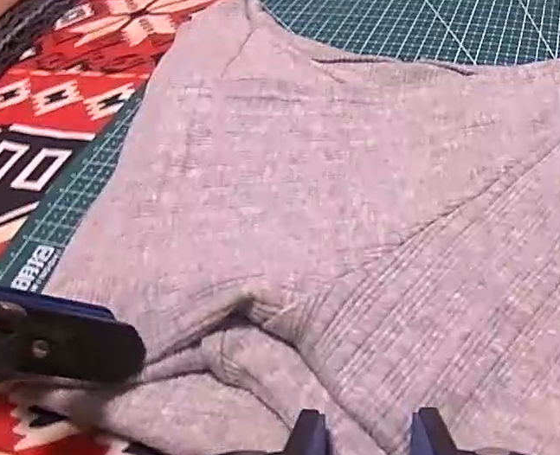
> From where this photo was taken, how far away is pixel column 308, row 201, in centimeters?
Along the camera's viewing axis, pixel column 308, row 201 is 22.2 cm out.
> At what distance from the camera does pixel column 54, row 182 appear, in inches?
The z-distance from the camera to pixel column 54, row 182 is 11.5 in.
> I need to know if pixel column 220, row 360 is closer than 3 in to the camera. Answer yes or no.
No
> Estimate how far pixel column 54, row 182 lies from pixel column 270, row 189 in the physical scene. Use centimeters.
The 3D distance between pixel column 270, row 189 and pixel column 54, row 182 comes to 12.1 cm.
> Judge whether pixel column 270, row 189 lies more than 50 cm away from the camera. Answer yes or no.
No
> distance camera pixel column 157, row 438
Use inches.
The camera is separated from pixel column 157, row 438 by 7.2 in.
